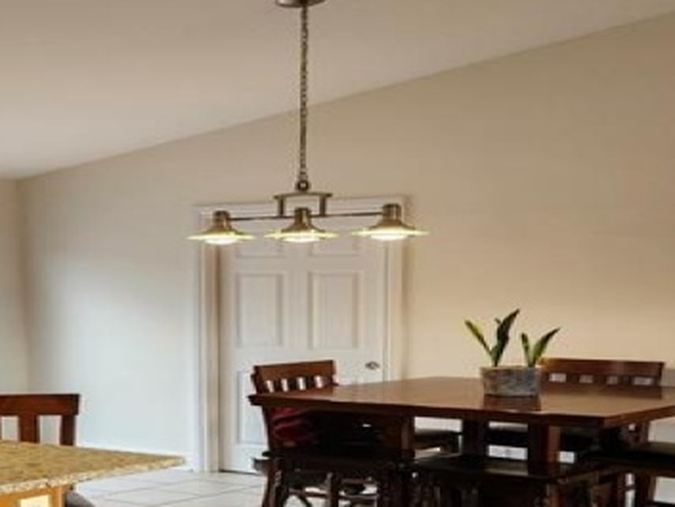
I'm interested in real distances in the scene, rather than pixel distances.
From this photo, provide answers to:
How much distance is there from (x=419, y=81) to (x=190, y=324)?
2129 millimetres

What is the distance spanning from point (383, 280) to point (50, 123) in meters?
2.13

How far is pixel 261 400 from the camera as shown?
476cm

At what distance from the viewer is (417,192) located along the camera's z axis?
6421mm

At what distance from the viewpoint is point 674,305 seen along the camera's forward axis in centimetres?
575

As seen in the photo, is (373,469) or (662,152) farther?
(662,152)

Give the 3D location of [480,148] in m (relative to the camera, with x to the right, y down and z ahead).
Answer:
(0.76, -0.56, 6.24)

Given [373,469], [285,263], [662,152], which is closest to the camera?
[373,469]

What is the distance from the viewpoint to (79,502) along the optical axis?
3.34 m

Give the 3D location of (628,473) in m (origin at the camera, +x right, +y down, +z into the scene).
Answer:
(1.21, 0.93, 4.77)

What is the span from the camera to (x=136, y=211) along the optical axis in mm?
7357

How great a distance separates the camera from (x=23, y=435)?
3.54 meters

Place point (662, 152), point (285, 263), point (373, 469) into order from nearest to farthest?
point (373, 469) < point (662, 152) < point (285, 263)

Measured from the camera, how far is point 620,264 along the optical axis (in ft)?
19.3

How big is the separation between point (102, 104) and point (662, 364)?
3.15m

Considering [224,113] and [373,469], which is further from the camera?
[224,113]

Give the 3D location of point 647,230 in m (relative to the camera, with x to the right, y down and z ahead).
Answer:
(1.53, -0.10, 5.81)

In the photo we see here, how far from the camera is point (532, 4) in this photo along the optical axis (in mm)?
5244

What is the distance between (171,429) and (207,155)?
1834mm

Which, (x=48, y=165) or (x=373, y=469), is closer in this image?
(x=373, y=469)

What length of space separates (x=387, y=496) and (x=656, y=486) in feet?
5.92

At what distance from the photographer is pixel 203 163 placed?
280 inches

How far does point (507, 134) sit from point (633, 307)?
1130mm
